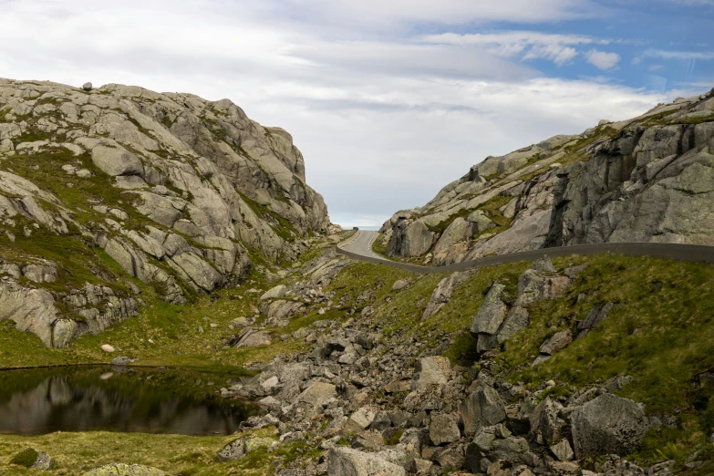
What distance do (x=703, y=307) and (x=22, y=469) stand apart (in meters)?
45.1

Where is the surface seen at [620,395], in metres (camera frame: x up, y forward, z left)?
(-8.01, 24.03, -13.43)

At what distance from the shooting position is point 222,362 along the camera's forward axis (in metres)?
77.9

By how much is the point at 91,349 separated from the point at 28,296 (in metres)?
12.9

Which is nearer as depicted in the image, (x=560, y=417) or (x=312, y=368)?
(x=560, y=417)

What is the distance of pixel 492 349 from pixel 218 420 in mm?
32737

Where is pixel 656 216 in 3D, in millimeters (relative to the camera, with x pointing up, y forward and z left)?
(2226, 49000, -31071)

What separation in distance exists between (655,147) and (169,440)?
62733 mm

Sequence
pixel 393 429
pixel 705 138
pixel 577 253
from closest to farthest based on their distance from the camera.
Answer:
pixel 393 429 → pixel 577 253 → pixel 705 138

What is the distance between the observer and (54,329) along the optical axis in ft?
243

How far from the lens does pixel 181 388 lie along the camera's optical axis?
64.6 m

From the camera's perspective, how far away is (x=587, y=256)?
40.9 meters

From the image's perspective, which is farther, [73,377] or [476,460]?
[73,377]

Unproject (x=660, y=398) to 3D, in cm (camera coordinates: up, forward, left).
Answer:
(-756, 2216, -1426)

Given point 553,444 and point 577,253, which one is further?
point 577,253

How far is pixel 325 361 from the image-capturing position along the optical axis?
209ft

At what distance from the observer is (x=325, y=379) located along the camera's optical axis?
52.9 meters

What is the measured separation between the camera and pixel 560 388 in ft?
89.9

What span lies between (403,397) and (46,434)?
1284 inches

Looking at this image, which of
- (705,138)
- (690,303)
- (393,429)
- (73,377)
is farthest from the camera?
(73,377)

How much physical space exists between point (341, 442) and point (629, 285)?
23479mm

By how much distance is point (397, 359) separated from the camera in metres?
51.2

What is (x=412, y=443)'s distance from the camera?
30828mm
